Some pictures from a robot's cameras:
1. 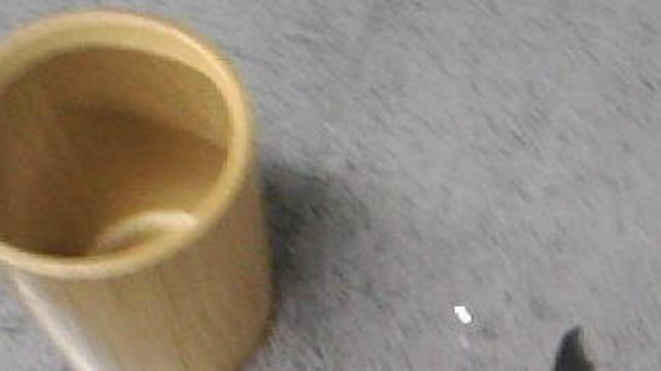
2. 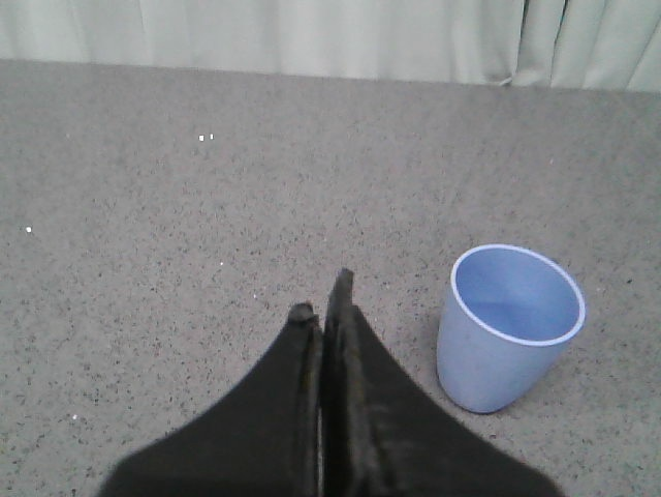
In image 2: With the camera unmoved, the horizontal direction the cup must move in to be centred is left.
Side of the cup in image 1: left.
